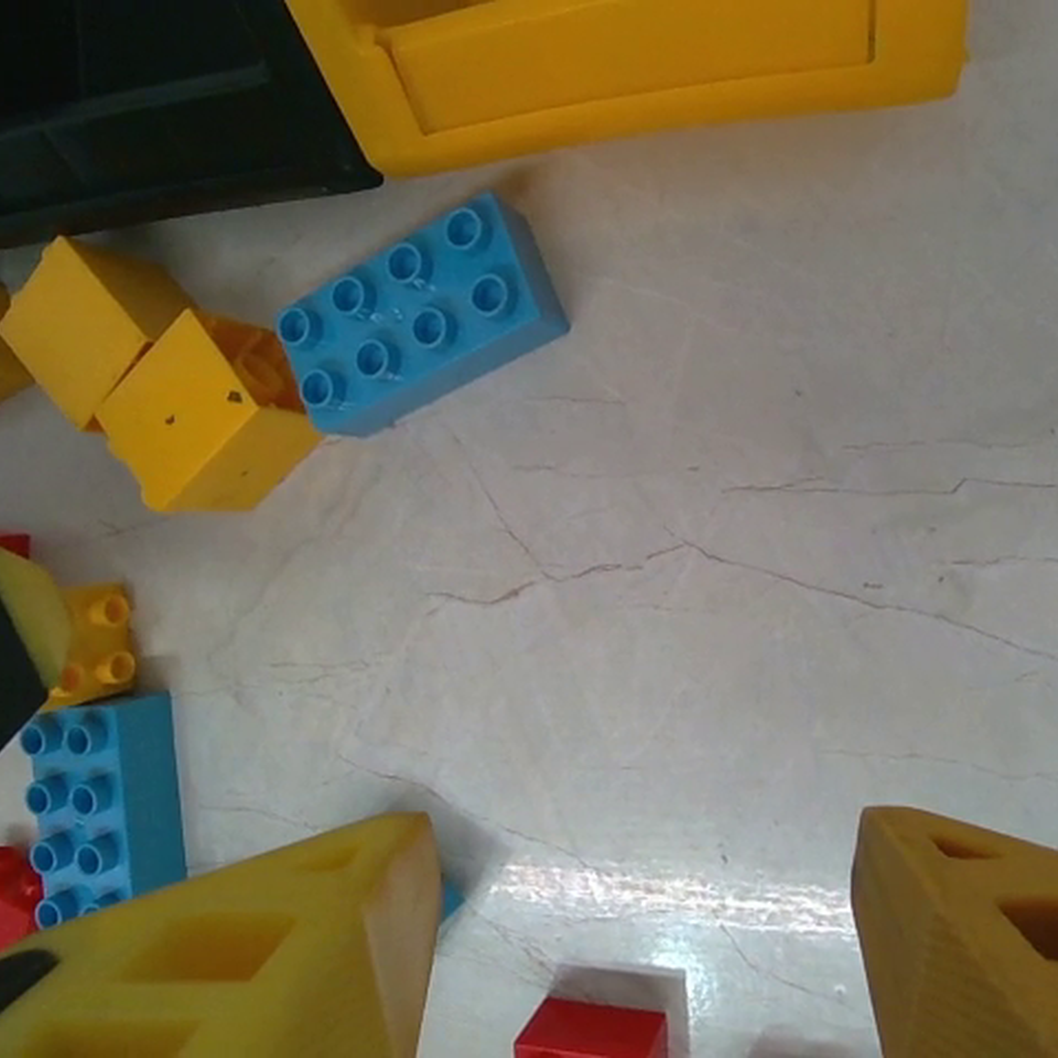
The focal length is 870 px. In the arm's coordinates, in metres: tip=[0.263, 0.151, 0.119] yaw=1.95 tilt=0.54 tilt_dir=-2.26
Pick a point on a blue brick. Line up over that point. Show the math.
Blue brick: at (426, 307)
Where the gripper would land: (772, 688)
Offset right in the image: about -0.072 m
Offset up in the image: about 0.086 m
Image right, in the arm's axes = (cos(yaw), sin(yaw)) = (cos(1.95), sin(1.95)) = (-0.370, 0.929)
Image up, in the arm's axes = (-sin(yaw), cos(yaw)) = (-0.929, -0.370)
Move = offset right * image right + offset up * image up = -0.072 * (-0.370, 0.929) + 0.086 * (-0.929, -0.370) = (-0.053, -0.099) m
Target = tip + move = (0.263, 0.151) + (-0.053, -0.099) = (0.210, 0.052) m
Distance to move = sqrt((-0.053)^2 + (-0.099)^2) = 0.112 m
Lined up before the move (within 0.02 m)? 0.112 >= 0.02, so no
